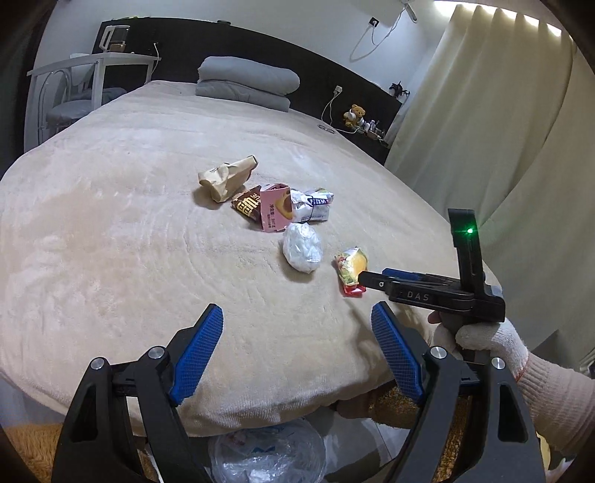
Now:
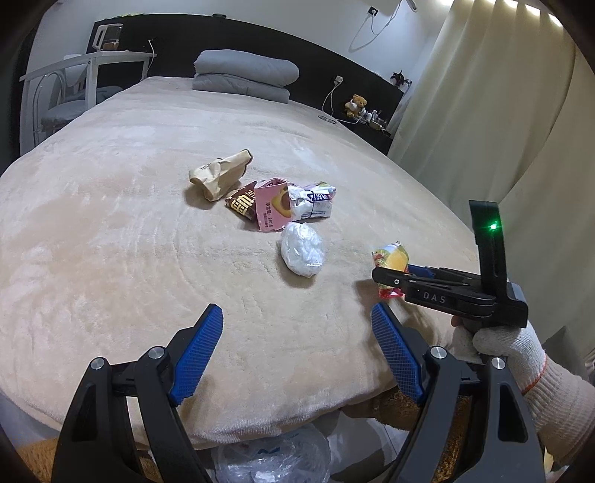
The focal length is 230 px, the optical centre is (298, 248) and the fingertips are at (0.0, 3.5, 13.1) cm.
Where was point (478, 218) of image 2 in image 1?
[456, 223]
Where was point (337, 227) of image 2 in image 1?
[333, 230]
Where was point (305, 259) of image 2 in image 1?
[306, 255]
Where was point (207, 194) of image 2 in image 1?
[214, 196]
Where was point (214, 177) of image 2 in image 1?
[223, 180]
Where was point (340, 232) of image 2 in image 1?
[336, 234]
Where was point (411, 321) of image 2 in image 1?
[404, 319]
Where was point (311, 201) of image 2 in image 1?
[310, 205]
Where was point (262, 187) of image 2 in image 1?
[267, 191]
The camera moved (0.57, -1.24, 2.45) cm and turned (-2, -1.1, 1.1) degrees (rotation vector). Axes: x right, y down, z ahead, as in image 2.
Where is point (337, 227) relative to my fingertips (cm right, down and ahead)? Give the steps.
Match in image 1: (333, 230)
Lens distortion: small
Without the rotation = (333, 230) rotated by (2, 1.1, -1.1) degrees = (337, 221)
Disparity in y = 221 − 227 = -6 px, too small to triangulate
Depth by eye ≈ 33.2 cm
Right of the camera = (x − centre x) × depth / focal length = (337 − 298) × 33.2 / 230 = 5.6 cm
Down from the camera = (y − centre y) × depth / focal length = (227 − 248) × 33.2 / 230 = -3.0 cm
Offset = (right, down, depth) − fingertips = (5.6, -3.0, 33.2) − (0.0, 3.5, 13.1) = (5.6, -6.5, 20.1) cm
Between the fingers? no
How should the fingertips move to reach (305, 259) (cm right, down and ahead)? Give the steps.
Match in image 1: (306, 255)
Lens distortion: too large to triangulate
Depth by eye ≈ 23.9 cm
Right of the camera = (x − centre x) × depth / focal length = (305 − 298) × 23.9 / 230 = 0.7 cm
Down from the camera = (y − centre y) × depth / focal length = (259 − 248) × 23.9 / 230 = 1.1 cm
Offset = (right, down, depth) − fingertips = (0.7, 1.1, 23.9) − (0.0, 3.5, 13.1) = (0.7, -2.4, 10.8) cm
Between the fingers? no
